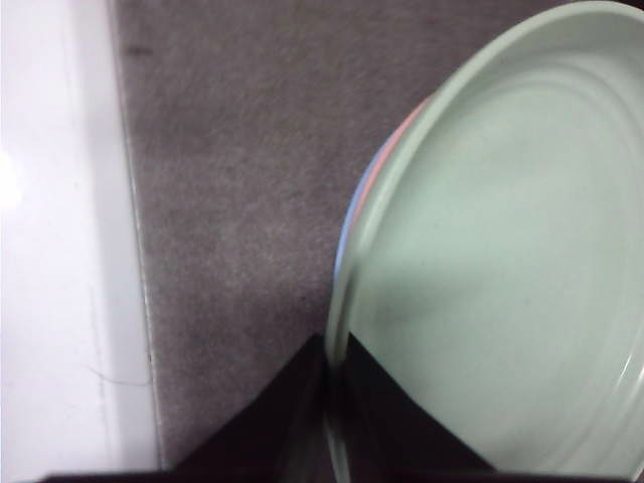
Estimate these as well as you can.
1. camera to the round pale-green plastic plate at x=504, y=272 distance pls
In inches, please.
~6.4 in.
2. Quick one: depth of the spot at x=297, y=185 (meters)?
~0.213 m.
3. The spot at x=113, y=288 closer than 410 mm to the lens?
Yes.
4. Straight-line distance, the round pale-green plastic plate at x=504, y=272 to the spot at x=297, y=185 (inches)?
~3.9 in.
